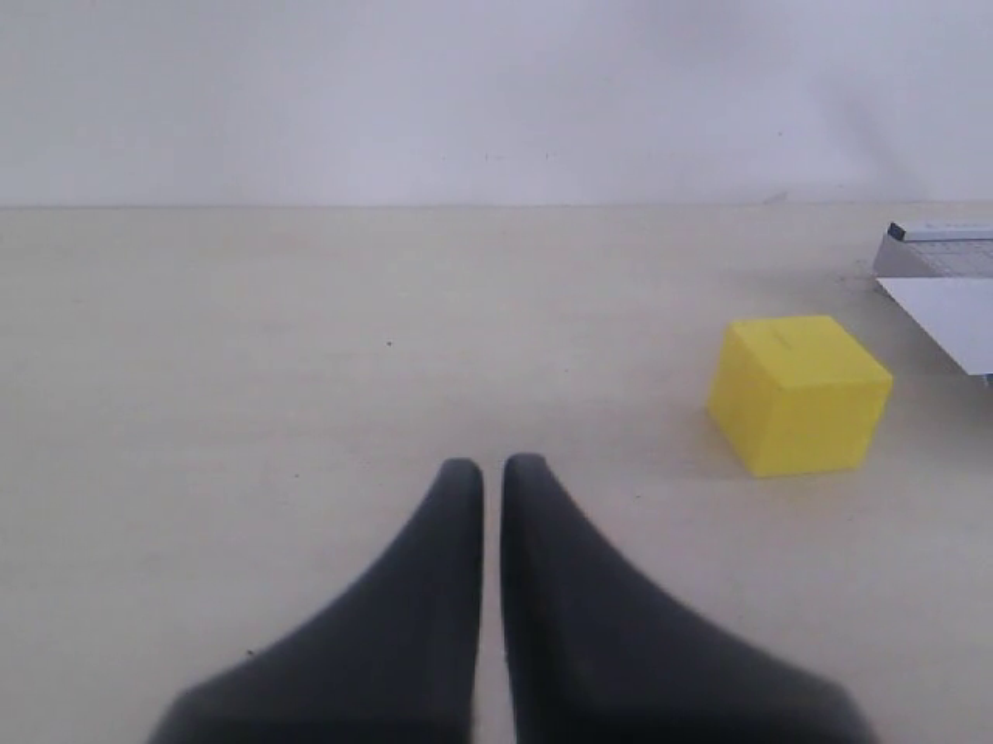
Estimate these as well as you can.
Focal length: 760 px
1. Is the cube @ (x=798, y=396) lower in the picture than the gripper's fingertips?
no
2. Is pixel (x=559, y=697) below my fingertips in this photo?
yes
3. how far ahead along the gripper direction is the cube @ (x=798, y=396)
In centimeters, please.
23.2 cm
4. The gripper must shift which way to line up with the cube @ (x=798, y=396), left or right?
right
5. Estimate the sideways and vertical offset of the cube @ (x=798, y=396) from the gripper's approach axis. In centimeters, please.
right by 14.3 cm; down by 8.2 cm
